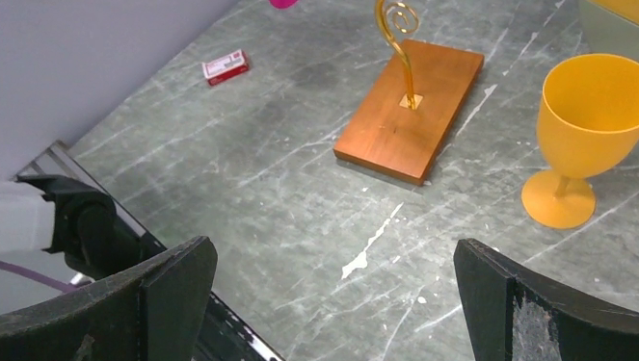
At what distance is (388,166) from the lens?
1.622ft

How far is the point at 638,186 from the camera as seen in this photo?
0.422m

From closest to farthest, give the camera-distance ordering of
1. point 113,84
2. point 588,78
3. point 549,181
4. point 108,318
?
point 108,318, point 588,78, point 549,181, point 113,84

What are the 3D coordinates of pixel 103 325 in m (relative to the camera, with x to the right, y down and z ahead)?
(-0.043, 0.029, 0.085)

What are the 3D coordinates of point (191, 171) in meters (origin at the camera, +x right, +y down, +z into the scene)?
(-0.178, -0.011, 0.598)

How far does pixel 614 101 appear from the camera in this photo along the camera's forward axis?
0.339 metres

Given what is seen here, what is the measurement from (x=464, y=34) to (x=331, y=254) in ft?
1.259

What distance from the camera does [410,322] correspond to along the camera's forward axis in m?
0.412

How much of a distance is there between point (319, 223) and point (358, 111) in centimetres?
16.0

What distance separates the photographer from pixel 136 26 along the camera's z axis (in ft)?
2.316

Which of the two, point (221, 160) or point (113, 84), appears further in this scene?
point (113, 84)

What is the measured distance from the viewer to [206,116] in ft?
2.136

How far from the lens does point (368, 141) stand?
52.1 centimetres

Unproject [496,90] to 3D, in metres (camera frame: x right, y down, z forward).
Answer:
(0.234, -0.119, 0.539)

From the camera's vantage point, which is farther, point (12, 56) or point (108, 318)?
point (12, 56)

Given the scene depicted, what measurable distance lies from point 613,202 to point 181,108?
0.601m

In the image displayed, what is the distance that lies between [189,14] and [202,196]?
14.79 inches

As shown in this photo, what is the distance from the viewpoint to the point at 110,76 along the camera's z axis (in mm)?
713

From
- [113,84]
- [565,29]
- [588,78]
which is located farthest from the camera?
[113,84]

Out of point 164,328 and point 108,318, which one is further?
point 164,328

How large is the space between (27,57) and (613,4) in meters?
0.753

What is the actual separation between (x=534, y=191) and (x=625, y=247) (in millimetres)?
104

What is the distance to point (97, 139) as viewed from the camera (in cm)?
68.9
